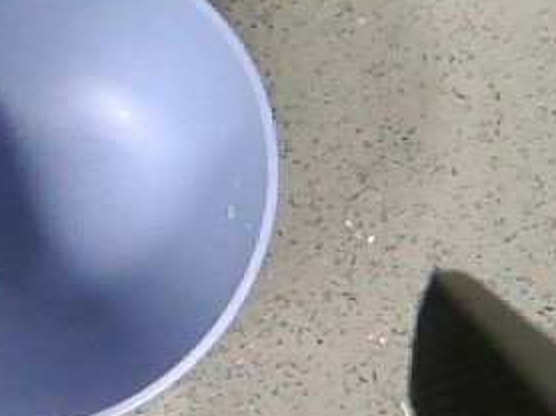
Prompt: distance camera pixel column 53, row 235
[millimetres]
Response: around 337 millimetres

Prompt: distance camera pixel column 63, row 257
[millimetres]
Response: around 335 millimetres

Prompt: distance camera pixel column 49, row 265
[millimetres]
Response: around 333 millimetres

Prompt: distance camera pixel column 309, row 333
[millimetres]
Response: around 335 millimetres

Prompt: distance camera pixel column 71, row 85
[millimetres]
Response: around 339 millimetres

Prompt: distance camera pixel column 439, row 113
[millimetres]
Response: around 354 millimetres

